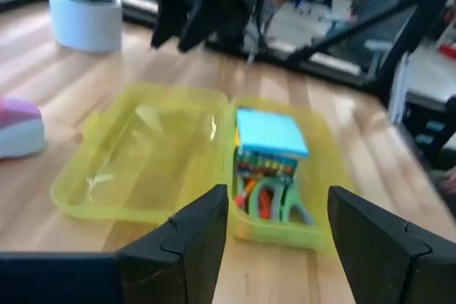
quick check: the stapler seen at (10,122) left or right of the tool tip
Left.

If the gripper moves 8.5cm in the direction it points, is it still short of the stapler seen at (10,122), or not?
Yes.

